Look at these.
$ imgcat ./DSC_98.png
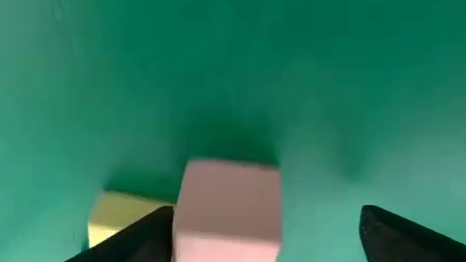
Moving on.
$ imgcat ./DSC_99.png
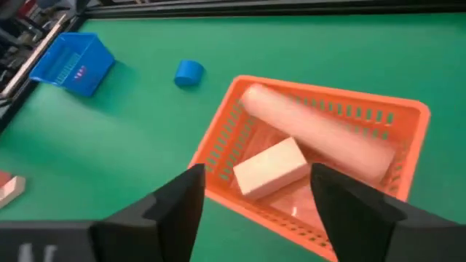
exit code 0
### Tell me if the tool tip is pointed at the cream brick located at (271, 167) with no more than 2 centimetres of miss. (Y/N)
N.

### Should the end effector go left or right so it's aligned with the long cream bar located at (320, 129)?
right

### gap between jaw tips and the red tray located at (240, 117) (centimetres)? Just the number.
12.5

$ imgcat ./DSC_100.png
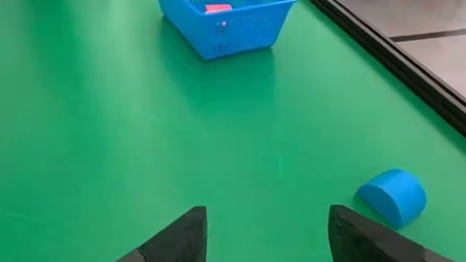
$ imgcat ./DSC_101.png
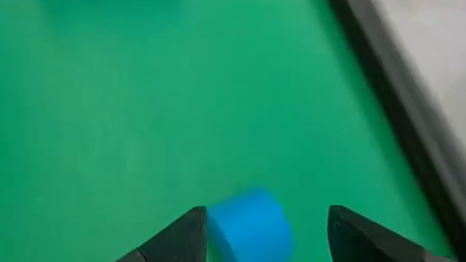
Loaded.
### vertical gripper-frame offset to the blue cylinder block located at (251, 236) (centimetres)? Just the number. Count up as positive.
-2.8

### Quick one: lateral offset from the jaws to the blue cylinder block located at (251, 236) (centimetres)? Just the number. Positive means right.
-0.3

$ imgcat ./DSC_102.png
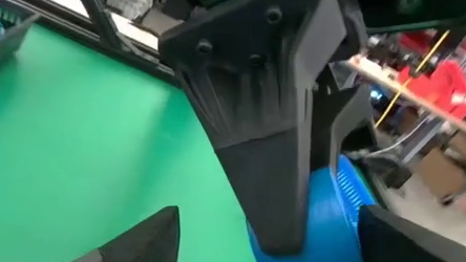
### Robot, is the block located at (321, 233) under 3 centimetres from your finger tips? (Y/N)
Y.

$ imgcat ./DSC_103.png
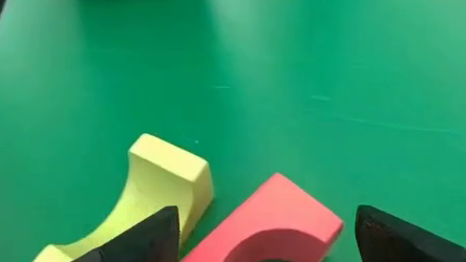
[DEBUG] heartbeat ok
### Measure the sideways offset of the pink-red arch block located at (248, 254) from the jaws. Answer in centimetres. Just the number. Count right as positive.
-0.6

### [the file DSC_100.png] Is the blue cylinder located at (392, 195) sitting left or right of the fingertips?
right

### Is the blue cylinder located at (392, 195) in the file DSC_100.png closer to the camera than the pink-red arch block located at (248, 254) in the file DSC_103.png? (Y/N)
N.

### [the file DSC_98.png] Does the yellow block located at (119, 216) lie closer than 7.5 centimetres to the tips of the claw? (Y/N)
Y.

